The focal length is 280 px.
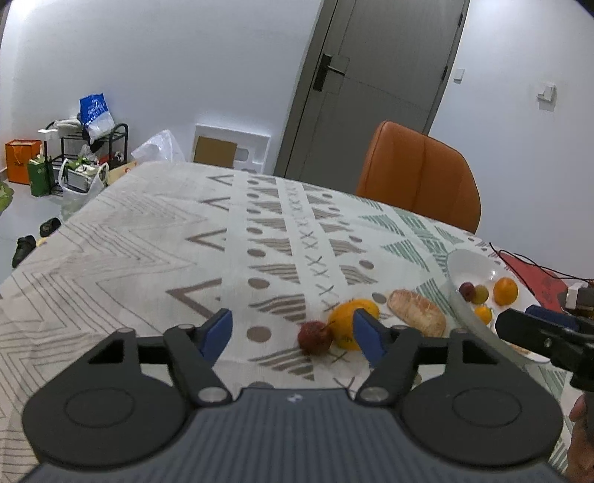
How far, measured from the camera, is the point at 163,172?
1.249 ft

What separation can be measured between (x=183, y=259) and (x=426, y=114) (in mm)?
1796

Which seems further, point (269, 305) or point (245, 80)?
point (245, 80)

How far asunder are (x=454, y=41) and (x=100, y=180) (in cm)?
229.1

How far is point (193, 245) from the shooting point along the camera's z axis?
10.13 inches

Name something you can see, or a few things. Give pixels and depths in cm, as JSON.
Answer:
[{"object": "lychee", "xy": [315, 336], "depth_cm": 19.1}]

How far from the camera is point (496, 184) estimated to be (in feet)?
3.252

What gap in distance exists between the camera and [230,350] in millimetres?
180

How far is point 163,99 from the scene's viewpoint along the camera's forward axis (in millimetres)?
1350

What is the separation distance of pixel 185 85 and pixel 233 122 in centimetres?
38.3

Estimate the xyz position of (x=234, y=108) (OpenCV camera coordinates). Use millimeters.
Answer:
(-346, -812, 1437)

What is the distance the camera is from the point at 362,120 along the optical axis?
1515 millimetres

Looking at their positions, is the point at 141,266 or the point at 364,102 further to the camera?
the point at 364,102

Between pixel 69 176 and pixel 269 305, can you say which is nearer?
pixel 269 305

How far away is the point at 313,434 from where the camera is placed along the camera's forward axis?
4.7 cm

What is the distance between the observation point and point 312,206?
40.6 centimetres

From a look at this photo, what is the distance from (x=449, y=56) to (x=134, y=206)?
193.1 centimetres

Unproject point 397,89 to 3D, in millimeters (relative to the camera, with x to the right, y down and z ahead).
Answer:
(630, -965, 1402)
